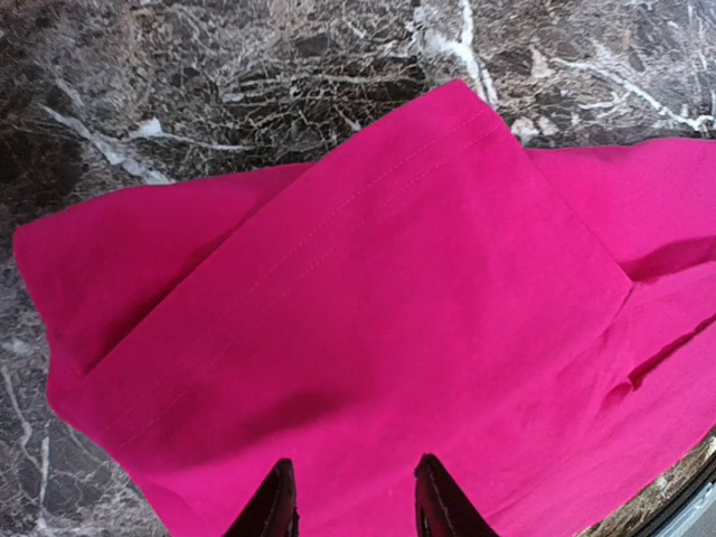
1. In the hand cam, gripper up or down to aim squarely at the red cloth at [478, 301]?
Up
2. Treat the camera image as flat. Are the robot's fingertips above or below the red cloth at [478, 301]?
Below
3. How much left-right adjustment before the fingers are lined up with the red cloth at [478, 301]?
Right: 4.1cm
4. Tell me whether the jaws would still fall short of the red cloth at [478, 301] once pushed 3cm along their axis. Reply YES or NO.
YES
